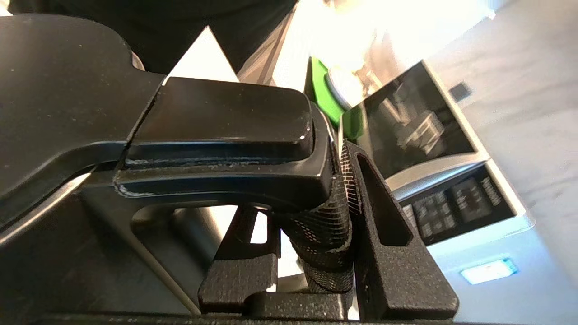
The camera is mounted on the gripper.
1. Now determine: the spot at (313,47) or the spot at (473,192), which is farther from the camera?
the spot at (313,47)
2. Okay, the spot at (483,285) versus the spot at (409,89): which one's closer to the camera?
the spot at (483,285)
3. does the camera sit more than 90 inches from the spot at (497,57)
True or false?
false
4. How much more distant than the spot at (480,229) is the spot at (446,113)? Give it in inches.
5.5 inches
